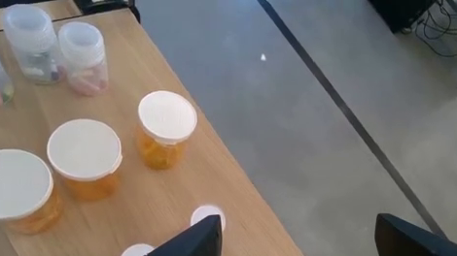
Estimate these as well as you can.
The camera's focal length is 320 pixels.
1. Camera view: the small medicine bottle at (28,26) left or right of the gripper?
left
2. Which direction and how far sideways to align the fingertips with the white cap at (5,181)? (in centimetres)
left: 17.7
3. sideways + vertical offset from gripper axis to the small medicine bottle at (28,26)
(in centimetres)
left: 20.2, up: 7.9
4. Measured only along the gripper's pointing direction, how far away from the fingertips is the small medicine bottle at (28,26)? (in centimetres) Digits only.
17.1
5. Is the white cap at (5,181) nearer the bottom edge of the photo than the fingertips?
no
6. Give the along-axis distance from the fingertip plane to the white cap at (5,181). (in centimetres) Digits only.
8.2
